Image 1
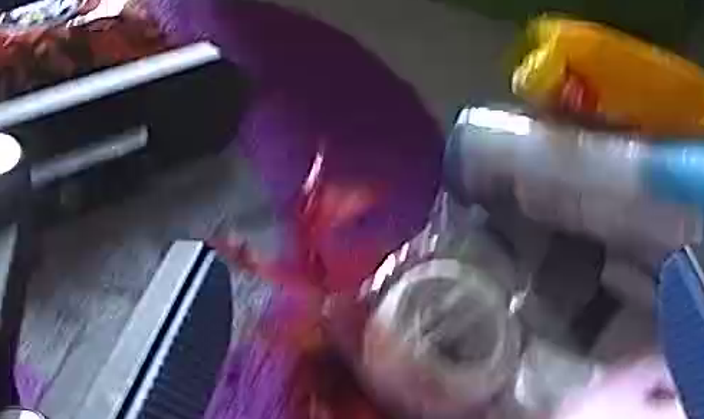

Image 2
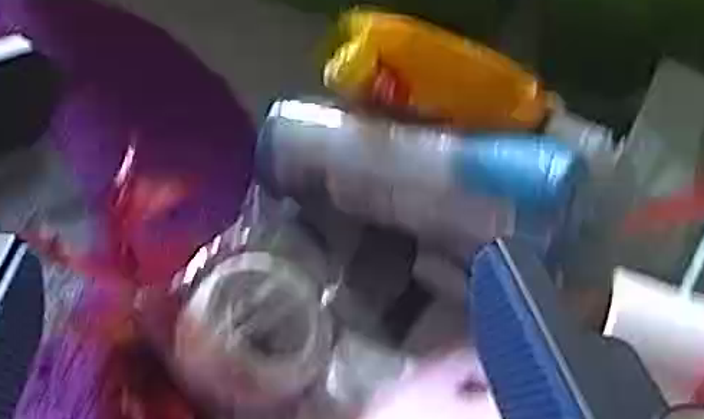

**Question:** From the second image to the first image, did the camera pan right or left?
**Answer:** left

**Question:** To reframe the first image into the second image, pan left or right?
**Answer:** right

